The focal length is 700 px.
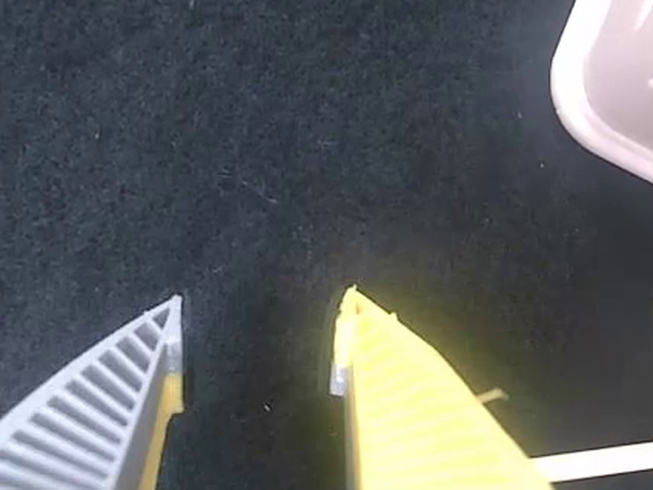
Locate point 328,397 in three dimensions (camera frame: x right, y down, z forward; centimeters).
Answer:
(0.0, 3.4, 15.7)

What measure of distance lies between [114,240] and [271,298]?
0.121 ft

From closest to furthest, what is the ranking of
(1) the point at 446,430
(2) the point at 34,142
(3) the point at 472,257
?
(1) the point at 446,430, (2) the point at 34,142, (3) the point at 472,257

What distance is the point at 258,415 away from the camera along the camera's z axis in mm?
153

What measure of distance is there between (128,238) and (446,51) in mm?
88

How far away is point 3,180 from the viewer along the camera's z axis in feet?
0.47

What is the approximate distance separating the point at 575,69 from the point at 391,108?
1.78 inches

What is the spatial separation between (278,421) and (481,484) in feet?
0.24

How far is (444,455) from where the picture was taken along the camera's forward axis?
0.09 m

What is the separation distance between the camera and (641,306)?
0.18 meters

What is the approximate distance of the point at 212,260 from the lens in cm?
15.3

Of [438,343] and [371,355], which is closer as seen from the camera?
[371,355]

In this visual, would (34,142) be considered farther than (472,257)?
No

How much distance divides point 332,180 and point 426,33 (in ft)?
0.14

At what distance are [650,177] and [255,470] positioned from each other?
11.5cm

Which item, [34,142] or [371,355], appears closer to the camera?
[371,355]

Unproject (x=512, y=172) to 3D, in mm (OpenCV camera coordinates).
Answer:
(44, -17, 172)

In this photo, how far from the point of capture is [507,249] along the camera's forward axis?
0.17 m

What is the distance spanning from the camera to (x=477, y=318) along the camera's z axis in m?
0.17

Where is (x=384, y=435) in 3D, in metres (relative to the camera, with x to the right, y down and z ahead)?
(0.008, 0.026, 0.097)

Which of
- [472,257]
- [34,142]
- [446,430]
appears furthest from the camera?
[472,257]

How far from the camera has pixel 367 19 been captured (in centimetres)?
16.7

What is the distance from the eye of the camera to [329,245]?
160 mm
